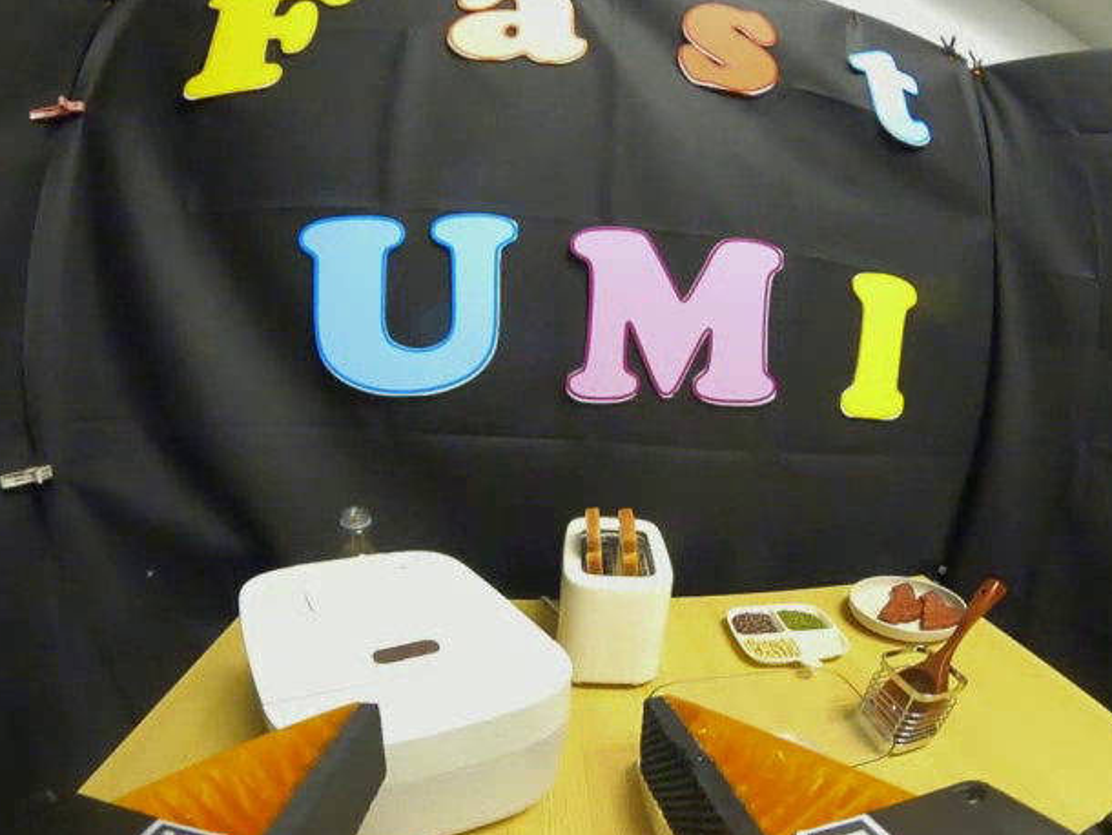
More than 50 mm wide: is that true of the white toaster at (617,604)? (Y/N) Y
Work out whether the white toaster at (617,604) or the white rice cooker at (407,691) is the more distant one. Of the two, the white toaster at (617,604) and the white rice cooker at (407,691), the farther is the white toaster.
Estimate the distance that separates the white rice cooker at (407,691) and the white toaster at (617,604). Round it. The estimated distance from the white toaster at (617,604) to the white rice cooker at (407,691) is 0.30 m.
